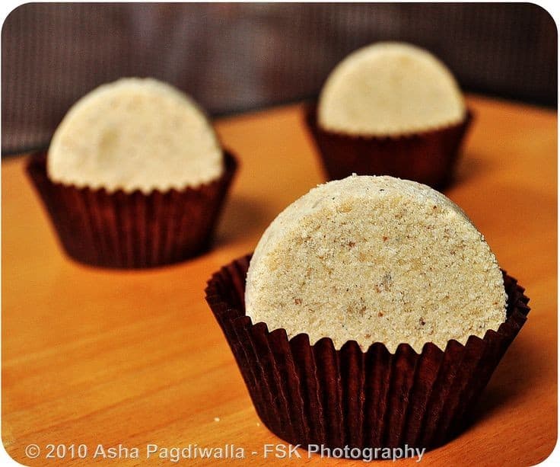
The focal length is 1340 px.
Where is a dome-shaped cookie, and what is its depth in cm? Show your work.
Position in the image: (375, 267)
Opposite edges: (252, 260), (501, 276)
Size in the image = √((501 - 252)² + (276 - 260)²) = 250 px
Physical size ≈ 3.7 cm
Depth = focal length × physical size / size in the image = 1340 × 3.7 / 250 = 19.8 cm
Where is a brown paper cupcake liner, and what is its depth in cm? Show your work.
Position in the image: (359, 377)
Opposite edges: (238, 363), (480, 391)
Size in the image = √((480 - 238)² + (391 - 363)²) = 244 px
Physical size ≈ 3.7 cm
Depth = focal length × physical size / size in the image = 1340 × 3.7 / 244 = 20.3 cm
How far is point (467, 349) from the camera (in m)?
0.197
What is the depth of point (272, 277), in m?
0.201
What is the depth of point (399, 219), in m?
0.198
